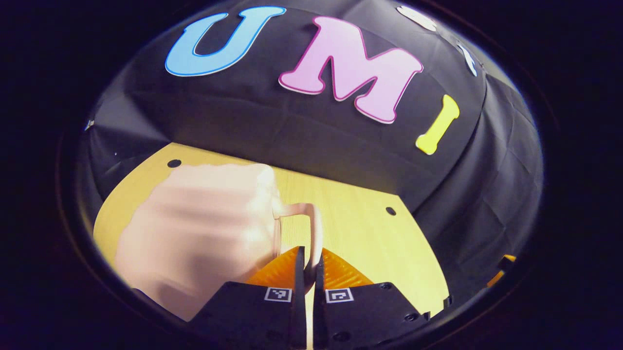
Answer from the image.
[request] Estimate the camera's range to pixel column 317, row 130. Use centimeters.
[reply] roughly 47.6 centimeters
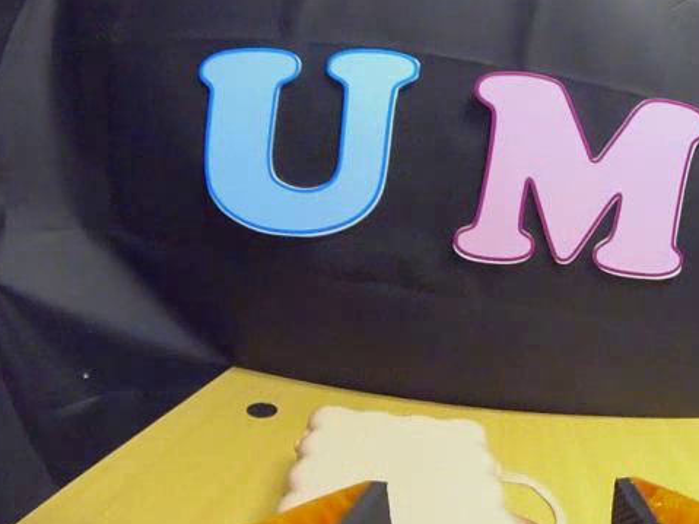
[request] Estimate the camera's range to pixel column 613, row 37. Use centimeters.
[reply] roughly 56.3 centimeters
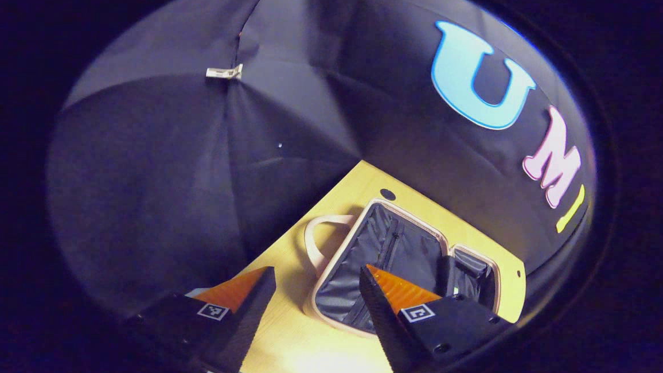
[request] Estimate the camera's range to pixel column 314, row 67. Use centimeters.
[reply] roughly 42.2 centimeters
